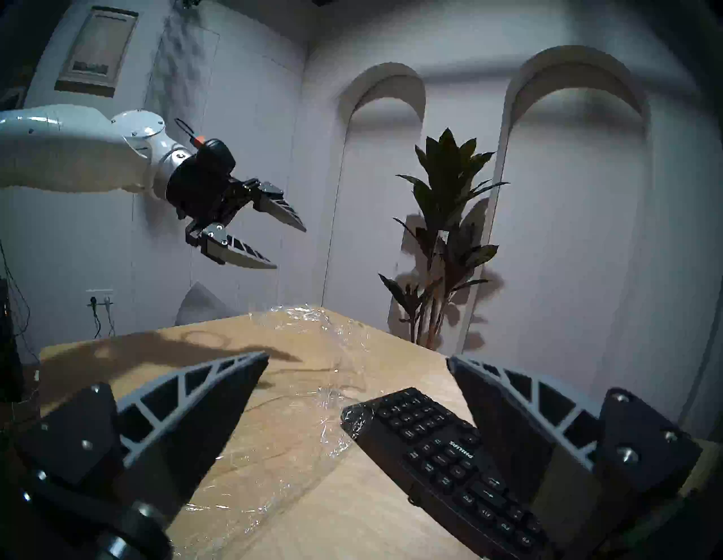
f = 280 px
Okay, the keyboard at (441, 450) versus the point at (415, 264): which one's closer to the camera?
Answer: The keyboard at (441, 450) sits closer.
The point at (211, 162) or the point at (235, 33): which one is nearer the camera?
Answer: That would be the point at (211, 162).
Is the point at (239, 158) at a shallower depth than the point at (337, 513)? Reply YES or NO.
Answer: NO
Please tell me the depth of the point at (380, 8) as seen from the camera.
Answer: Estimated at 1.82 metres.
Depth estimate for the point at (413, 213), please.
Answer: Looks like 1.84 metres.
